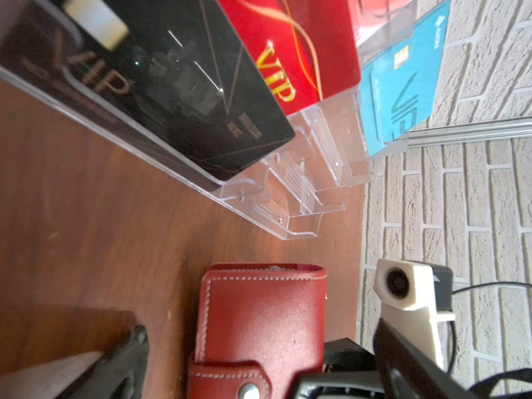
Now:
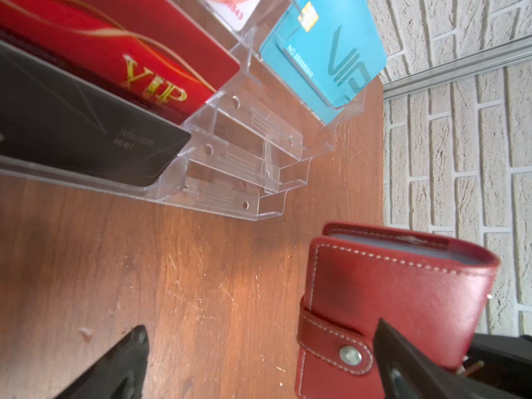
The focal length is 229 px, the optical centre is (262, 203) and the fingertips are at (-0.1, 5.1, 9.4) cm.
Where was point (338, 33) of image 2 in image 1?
[413, 77]
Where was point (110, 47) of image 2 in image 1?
[265, 29]
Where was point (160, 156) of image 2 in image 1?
[254, 151]
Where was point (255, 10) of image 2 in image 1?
[369, 38]
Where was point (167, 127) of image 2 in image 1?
[282, 123]
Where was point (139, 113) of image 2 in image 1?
[270, 101]
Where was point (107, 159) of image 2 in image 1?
[208, 142]
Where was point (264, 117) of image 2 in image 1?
[328, 137]
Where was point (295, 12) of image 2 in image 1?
[395, 50]
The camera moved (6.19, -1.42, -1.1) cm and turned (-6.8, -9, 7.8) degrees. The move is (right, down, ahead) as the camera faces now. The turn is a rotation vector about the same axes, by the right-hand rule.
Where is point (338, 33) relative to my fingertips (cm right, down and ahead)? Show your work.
Same point in image 1: (413, 77)
Lens distortion: small
With the camera's turn undone = (413, 77) rotated by (6.8, 9, -7.8) degrees = (463, -9)
Shift in x = 463 − 338 = 125 px
Pixels from centre = 463 − 262 = 201 px
Depth = (focal length × move right − pixels from centre × move ahead) / shift = (229 × 6.19 − 201 × (-1.1)) / 125 = (1417.51 − (-221.1)) / 125 = 1638.61 / 125 = 13.1 cm
Right of the camera ≈ 4.4 cm
Down from the camera ≈ -9.1 cm
Offset = (right, down, depth) − fingertips = (4.4, -9.1, 13.1) − (-0.1, 5.1, 9.4) = (4.5, -14.2, 3.7) cm
Would closing now pinch that exact spot? no
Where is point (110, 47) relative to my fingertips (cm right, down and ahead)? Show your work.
Same point in image 1: (265, 29)
Lens distortion: small
With the camera's turn undone = (265, 29) rotated by (6.8, 9, -7.8) degrees = (275, -21)
Shift in x = 275 − 110 = 165 px
Pixels from centre = 275 − 262 = 13 px
Depth = (focal length × move right − pixels from centre × move ahead) / shift = (229 × 6.19 − 13 × (-1.1)) / 165 = (1417.51 − (-14.3)) / 165 = 1431.81 / 165 = 8.7 cm
Right of the camera ≈ -5.7 cm
Down from the camera ≈ -5.6 cm
Offset = (right, down, depth) − fingertips = (-5.7, -5.6, 8.7) − (-0.1, 5.1, 9.4) = (-5.6, -10.7, -0.7) cm
Would closing now pinch that exact spot? no
